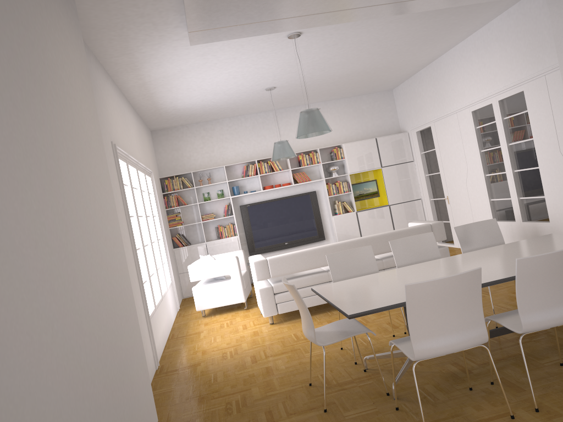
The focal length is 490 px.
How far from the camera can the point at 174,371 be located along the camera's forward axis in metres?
5.11

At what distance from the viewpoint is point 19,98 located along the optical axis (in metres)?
2.19

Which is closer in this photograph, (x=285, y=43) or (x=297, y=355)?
(x=297, y=355)

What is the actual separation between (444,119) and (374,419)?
6838 millimetres

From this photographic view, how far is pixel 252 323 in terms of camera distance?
6511mm

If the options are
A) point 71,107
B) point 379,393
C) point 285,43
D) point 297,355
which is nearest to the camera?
point 71,107

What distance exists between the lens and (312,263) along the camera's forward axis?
20.6 ft

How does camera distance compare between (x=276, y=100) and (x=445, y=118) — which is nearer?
(x=445, y=118)

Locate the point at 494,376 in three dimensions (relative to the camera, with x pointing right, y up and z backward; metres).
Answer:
(1.53, -1.26, -3.50)

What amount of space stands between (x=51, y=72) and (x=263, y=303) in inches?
162

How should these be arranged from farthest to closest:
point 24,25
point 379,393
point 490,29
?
point 490,29
point 379,393
point 24,25

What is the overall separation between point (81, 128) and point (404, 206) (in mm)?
8257

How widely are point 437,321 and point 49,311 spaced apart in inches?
80.9

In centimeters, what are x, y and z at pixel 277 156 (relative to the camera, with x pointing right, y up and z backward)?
(-6, 76, -829)

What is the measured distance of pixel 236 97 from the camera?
28.4ft

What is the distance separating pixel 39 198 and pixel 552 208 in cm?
643

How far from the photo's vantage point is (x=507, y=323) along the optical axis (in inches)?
124

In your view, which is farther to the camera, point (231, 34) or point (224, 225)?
point (224, 225)

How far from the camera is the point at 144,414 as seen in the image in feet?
11.3

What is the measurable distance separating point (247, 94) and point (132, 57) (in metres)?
3.16

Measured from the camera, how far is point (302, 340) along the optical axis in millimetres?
5305

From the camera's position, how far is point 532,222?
23.1 ft

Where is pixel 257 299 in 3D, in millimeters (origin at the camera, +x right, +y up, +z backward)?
(-331, -1372, -6756)
